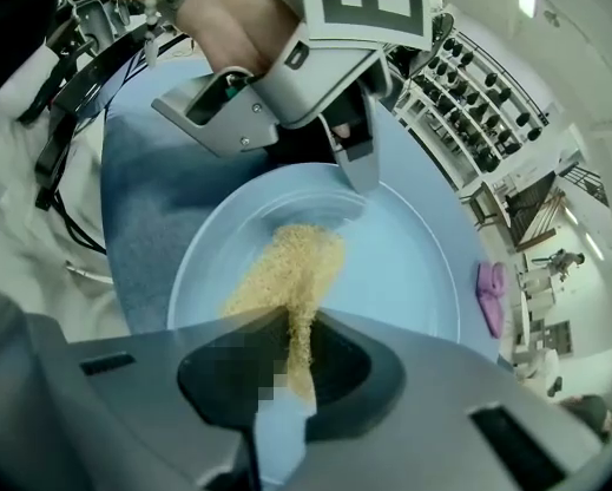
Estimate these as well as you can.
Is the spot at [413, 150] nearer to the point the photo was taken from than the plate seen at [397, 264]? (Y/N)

N

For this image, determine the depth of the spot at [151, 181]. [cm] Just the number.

11.4

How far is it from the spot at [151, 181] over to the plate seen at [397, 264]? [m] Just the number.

0.250

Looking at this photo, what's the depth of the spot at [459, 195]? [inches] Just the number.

91.6

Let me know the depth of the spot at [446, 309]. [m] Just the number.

0.167

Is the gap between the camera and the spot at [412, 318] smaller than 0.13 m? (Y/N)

N

